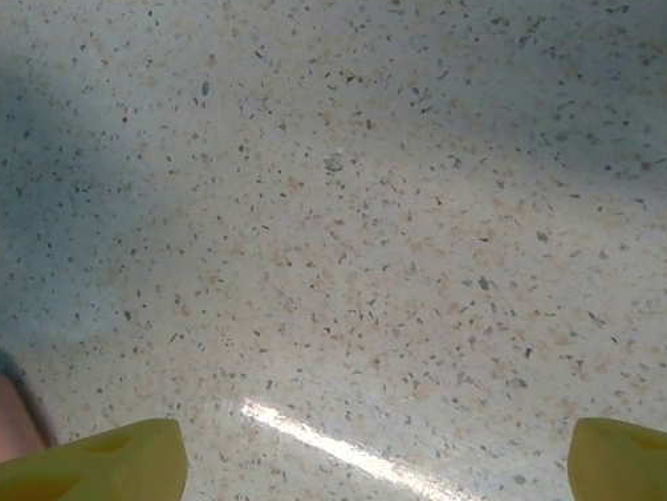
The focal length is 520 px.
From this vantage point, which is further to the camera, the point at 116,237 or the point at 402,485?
the point at 116,237

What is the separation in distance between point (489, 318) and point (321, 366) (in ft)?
0.23

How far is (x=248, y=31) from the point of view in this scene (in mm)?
209

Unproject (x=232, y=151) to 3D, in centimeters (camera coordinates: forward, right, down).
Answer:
(21.5, -4.1, -4.0)

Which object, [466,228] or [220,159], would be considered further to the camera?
[220,159]

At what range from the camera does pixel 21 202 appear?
0.25m

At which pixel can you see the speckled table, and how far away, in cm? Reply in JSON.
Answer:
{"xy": [340, 194], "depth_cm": 20.1}

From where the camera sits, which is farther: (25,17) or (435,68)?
(25,17)

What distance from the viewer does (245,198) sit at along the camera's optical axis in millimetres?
214

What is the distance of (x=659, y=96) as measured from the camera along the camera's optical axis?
0.16m

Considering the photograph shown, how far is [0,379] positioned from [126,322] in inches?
2.94

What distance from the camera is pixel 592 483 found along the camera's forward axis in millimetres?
82

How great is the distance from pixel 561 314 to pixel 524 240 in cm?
2.9

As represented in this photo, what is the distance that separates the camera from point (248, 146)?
21.2 centimetres

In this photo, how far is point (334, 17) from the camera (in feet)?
0.65

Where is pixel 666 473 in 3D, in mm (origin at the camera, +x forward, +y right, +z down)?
(65, 44, 30)

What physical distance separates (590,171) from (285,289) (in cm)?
12.2

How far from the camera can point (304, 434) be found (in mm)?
213
